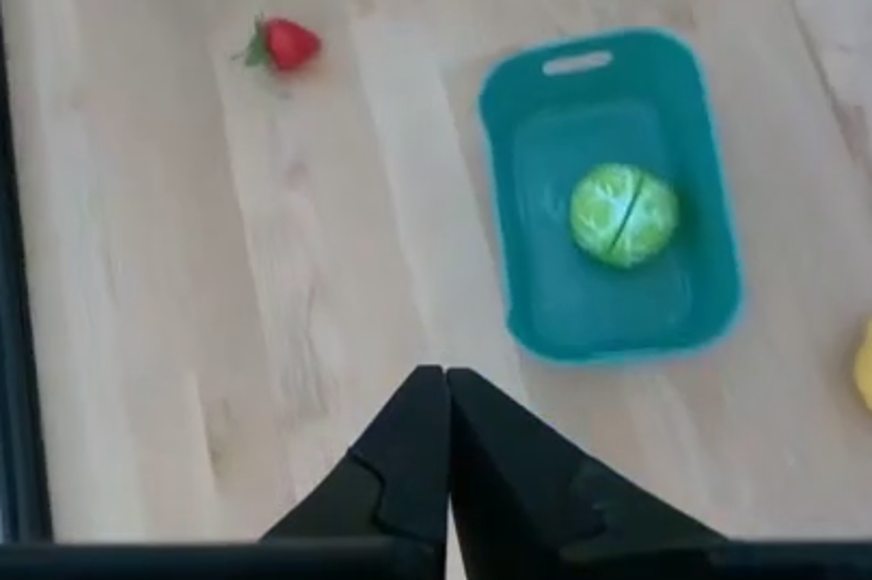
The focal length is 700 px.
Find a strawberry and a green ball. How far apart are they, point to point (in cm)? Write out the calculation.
Strawberry: at (283, 46), depth ≈ 42.0 cm
Green ball: at (624, 210), depth ≈ 33.1 cm
Difference across the image ≈ 20.6 cm
Depth difference = 42.0 − 33.1 = 8.9 cm
Distance = √(difference across the image² + depth difference²) = √(20.6² + 8.9²) = 22.4 cm
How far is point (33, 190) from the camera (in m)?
0.476
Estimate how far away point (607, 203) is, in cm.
33.4
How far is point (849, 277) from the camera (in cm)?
34.1
